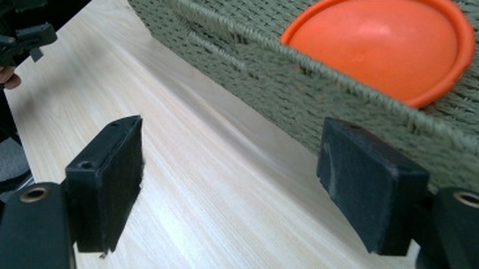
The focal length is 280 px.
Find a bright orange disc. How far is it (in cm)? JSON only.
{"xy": [384, 38], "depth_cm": 25.5}
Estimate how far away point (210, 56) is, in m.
0.27
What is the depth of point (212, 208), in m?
0.25
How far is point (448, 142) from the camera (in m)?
0.11
